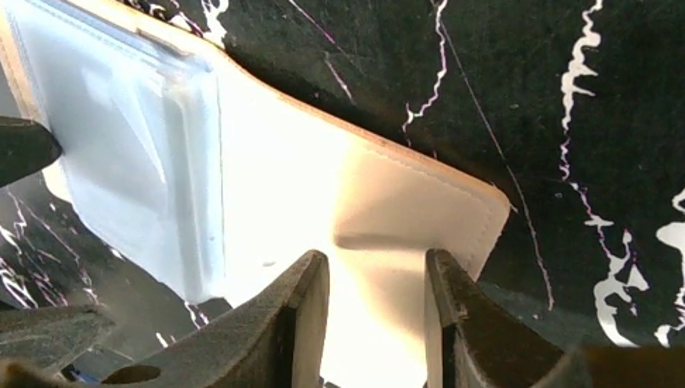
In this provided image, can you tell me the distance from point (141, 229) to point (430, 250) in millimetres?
103

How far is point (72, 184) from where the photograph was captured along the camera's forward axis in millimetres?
214

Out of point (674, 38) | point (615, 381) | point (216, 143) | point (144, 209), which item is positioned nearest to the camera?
point (615, 381)

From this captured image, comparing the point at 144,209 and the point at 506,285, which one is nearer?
the point at 506,285

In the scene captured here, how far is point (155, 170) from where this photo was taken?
6.88 inches

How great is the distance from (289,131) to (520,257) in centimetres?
6.2

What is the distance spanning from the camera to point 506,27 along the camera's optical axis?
0.105 m

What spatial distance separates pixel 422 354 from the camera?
0.568 feet

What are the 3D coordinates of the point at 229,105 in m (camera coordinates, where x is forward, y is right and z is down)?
(0.155, -0.028, -0.022)

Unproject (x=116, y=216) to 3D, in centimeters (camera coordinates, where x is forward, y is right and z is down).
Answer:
(20.8, -7.3, 0.7)

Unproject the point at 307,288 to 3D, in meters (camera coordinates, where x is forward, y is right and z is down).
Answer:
(0.129, -0.007, 0.020)

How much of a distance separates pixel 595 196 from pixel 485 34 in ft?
0.126

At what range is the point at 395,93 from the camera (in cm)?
12.8

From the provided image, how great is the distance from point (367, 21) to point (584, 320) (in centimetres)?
8.4

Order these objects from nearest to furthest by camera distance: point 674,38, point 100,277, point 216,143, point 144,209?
point 674,38 → point 216,143 → point 144,209 → point 100,277

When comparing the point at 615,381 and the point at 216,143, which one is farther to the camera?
the point at 216,143

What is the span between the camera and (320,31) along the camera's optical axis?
0.129 meters

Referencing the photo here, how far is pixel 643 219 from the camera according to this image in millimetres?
112

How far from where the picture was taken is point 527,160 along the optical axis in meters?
0.119

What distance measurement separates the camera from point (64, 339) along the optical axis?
16.5 centimetres

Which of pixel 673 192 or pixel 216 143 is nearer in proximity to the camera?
pixel 673 192

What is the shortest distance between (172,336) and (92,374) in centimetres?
15.3
